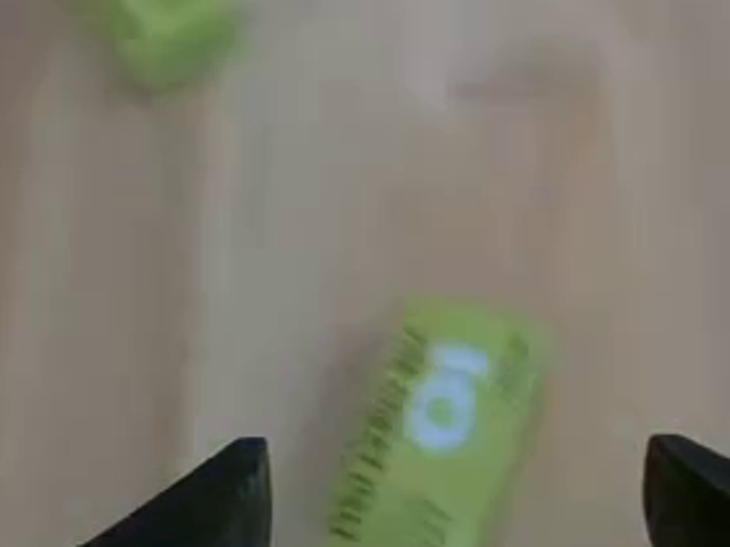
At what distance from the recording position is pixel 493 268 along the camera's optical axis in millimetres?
173

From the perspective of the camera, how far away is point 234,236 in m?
0.187

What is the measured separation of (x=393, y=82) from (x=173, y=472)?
98 mm

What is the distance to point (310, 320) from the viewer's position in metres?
0.175

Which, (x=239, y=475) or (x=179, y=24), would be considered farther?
(x=179, y=24)

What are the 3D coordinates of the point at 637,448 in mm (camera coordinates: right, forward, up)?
(50, 152, -32)

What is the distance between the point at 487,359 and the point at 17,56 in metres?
0.147

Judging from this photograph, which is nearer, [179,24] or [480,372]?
[480,372]

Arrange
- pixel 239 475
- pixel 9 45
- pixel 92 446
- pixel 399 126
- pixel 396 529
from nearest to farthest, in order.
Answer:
pixel 239 475 < pixel 396 529 < pixel 92 446 < pixel 399 126 < pixel 9 45

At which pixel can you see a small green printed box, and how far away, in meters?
(438, 451), 0.145 meters

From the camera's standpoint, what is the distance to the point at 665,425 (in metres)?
0.153

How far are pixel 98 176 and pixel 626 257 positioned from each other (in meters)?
0.119

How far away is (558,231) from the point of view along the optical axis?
0.174 meters

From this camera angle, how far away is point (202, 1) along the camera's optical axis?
20.2 cm

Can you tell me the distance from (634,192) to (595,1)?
51 millimetres

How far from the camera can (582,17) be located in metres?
0.196

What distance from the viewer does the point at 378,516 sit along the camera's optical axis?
14.2 cm

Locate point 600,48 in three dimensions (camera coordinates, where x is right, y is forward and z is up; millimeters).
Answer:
(52, 192, 50)
